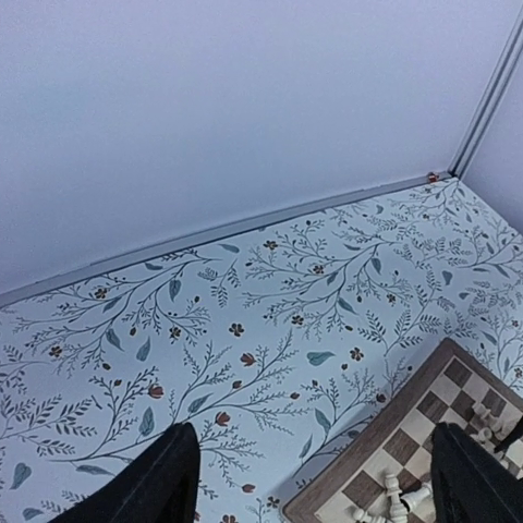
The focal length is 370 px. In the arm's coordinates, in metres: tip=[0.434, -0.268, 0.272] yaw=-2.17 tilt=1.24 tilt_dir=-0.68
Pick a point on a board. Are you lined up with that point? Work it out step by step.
Board: pixel (451, 380)
Where the gripper would land if lowered straight down: (250, 515)
Error right in the picture ≈ 0.215 m
Error up in the picture ≈ 0.148 m
Picture right, in the arm's axes = (cos(yaw), sin(yaw)) = (cos(-2.17), sin(-2.17)) = (-0.564, -0.826)
Picture up, in the arm's axes = (-sin(yaw), cos(yaw)) = (0.826, -0.564)
Move = error right · picture right + error up · picture up = 0.215 · (-0.564, -0.826) + 0.148 · (0.826, -0.564) = (0.001, -0.261) m
Goal = tip + move = (0.434, -0.268) + (0.001, -0.261) = (0.435, -0.529) m
Length of the move = √(0.001² + (-0.261)²) = 0.261 m
Lined up (within 0.02 m)? 0.261 ≥ 0.02, so no
